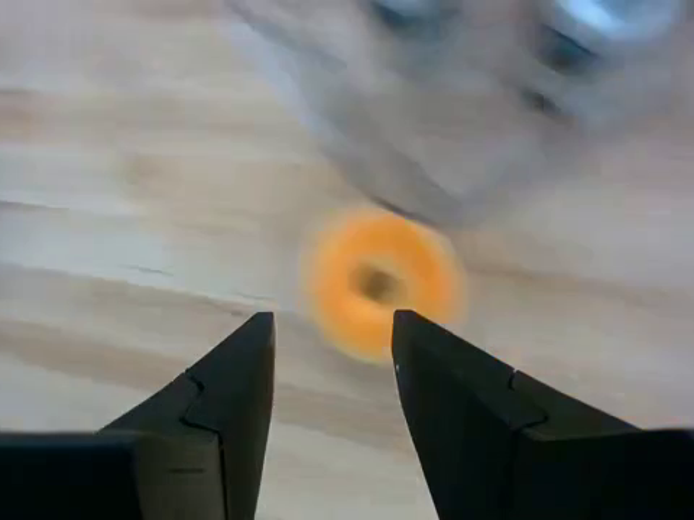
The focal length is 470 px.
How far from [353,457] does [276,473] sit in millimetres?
54

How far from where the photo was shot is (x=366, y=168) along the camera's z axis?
0.27 meters

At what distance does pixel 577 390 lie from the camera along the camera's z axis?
25.2 centimetres

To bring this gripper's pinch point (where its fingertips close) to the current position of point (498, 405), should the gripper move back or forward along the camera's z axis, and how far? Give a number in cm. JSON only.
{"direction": "back", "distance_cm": 4.2}

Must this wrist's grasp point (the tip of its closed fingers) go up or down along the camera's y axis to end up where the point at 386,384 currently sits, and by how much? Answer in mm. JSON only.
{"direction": "down", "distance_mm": 54}

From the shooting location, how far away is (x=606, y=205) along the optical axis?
24.4 cm

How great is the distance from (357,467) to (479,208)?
16.7 cm

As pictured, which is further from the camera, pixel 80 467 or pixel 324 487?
pixel 324 487

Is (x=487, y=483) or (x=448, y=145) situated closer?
(x=487, y=483)

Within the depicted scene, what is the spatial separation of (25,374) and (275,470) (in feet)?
0.74

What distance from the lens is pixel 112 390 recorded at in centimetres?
33.3

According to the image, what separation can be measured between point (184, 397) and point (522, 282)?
22.3 centimetres

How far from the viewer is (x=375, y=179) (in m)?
0.27

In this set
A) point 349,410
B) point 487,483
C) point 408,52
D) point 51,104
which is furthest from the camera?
point 51,104

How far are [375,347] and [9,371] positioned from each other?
318 millimetres

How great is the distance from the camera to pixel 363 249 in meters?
0.25

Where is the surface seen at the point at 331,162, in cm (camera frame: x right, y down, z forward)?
(-1.0, -5.8, 27.9)

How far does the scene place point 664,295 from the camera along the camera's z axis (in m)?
0.24

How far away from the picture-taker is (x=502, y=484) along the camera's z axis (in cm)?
6.5

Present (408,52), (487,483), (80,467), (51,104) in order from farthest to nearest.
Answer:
(51,104) > (408,52) > (487,483) > (80,467)

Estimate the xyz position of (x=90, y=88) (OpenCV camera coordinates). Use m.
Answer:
(-0.187, -0.125, 0.324)

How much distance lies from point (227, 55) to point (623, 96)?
0.22 m

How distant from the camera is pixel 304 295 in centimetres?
28.8

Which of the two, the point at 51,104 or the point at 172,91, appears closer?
the point at 172,91

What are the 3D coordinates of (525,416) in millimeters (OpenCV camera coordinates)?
(23, 21, 64)

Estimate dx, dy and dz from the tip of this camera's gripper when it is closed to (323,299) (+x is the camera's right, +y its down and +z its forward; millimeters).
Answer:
(-13, 3, 145)

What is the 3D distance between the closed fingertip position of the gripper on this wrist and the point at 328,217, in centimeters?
17.8
